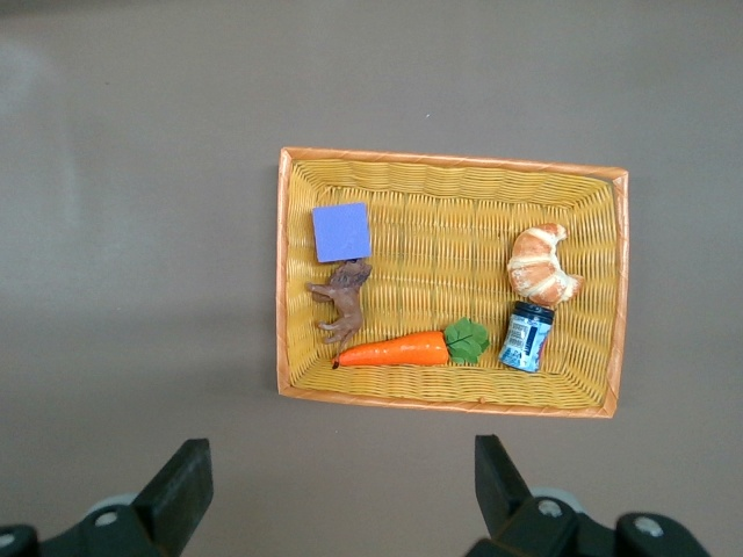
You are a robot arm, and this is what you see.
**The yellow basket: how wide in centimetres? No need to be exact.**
28 cm.

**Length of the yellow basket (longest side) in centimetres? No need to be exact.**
40 cm.

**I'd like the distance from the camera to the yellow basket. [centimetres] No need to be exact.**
56 cm.

